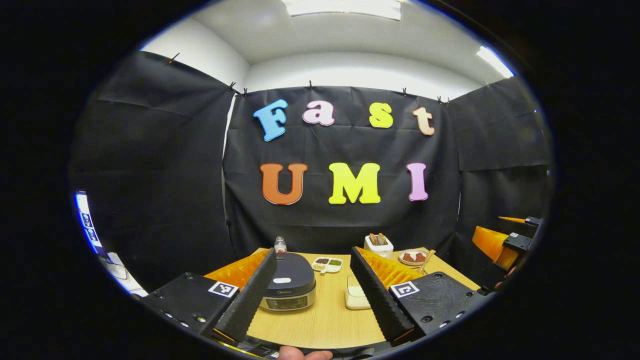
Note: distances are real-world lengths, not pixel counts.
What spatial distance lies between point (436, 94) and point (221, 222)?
2.309 meters

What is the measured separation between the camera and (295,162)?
103.6 centimetres

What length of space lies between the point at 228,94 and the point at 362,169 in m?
1.200

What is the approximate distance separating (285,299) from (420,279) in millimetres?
416

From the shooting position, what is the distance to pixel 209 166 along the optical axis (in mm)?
846

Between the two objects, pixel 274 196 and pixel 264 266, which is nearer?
pixel 264 266

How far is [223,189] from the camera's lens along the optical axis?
3.240ft

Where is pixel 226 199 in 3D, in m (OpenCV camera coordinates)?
(-0.645, 0.142, 0.978)

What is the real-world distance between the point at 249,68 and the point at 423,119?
2068 millimetres

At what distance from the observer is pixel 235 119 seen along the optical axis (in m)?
1.013

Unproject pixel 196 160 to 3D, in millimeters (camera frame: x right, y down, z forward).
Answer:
(-730, -140, 742)

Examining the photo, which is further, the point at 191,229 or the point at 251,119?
the point at 251,119

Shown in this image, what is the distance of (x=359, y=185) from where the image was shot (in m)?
1.016

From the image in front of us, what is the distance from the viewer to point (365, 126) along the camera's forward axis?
3.376 feet

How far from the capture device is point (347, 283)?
541 mm

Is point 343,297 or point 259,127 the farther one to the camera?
point 259,127

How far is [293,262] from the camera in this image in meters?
0.463

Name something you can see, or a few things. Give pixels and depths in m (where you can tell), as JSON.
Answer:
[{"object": "plate", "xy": [413, 254], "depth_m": 0.712}, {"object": "white button", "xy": [282, 280], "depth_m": 0.348}, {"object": "small bottle", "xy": [280, 245], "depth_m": 0.714}, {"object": "wooden table", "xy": [320, 325]}, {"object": "sectioned dish", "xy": [327, 264], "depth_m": 0.728}]
